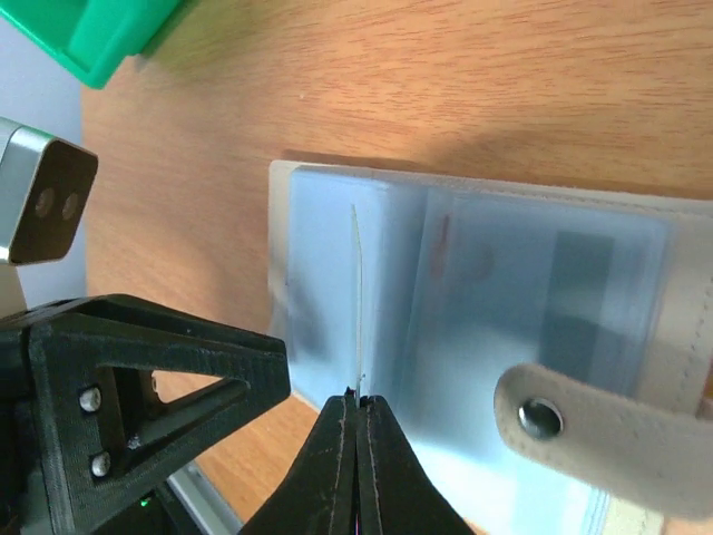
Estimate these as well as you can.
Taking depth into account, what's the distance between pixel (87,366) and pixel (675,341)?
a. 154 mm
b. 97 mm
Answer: a
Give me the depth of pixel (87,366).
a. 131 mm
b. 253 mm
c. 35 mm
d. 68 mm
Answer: a
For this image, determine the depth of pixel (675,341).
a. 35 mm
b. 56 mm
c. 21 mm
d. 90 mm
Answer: d
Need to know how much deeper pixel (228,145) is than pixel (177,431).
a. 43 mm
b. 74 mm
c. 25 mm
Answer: b
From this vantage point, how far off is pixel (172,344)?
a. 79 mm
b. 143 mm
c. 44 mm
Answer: b
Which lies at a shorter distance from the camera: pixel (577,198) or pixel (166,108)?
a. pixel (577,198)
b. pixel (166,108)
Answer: a
